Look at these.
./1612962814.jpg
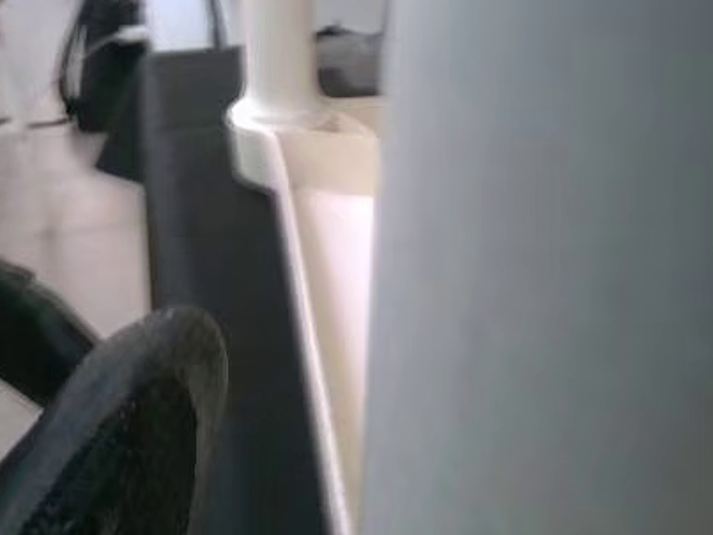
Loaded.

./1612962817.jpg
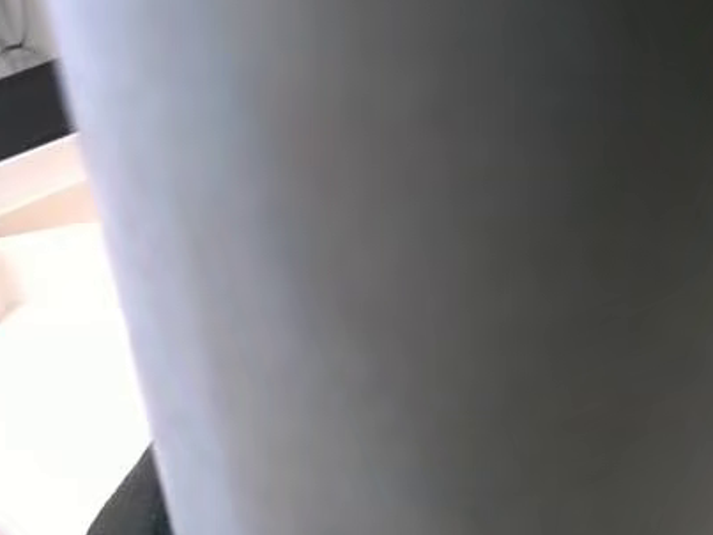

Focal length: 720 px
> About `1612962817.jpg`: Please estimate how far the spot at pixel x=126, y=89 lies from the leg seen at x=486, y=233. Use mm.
27
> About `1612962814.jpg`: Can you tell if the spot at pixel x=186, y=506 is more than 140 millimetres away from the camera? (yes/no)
no
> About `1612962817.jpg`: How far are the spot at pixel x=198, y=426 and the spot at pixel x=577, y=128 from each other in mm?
39
